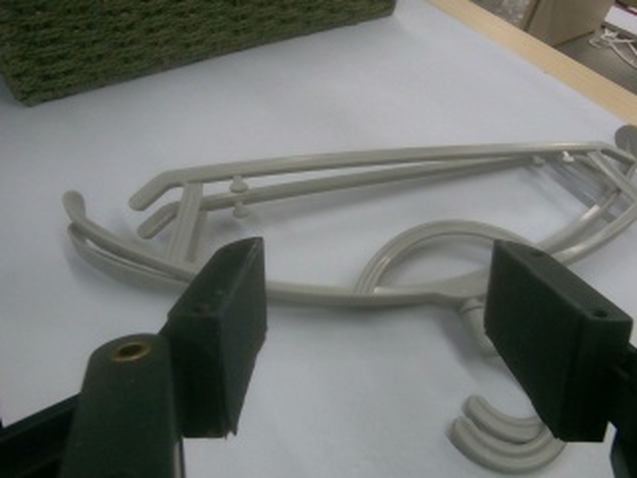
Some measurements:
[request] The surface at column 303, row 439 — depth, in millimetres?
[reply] approx. 206mm
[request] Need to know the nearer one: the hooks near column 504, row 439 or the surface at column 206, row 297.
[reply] the surface at column 206, row 297
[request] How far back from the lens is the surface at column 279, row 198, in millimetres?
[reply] approx. 285mm
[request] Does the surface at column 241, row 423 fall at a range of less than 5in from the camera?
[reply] no
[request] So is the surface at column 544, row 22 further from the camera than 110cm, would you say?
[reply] yes
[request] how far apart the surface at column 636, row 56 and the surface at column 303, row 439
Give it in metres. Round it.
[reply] approx. 2.25m
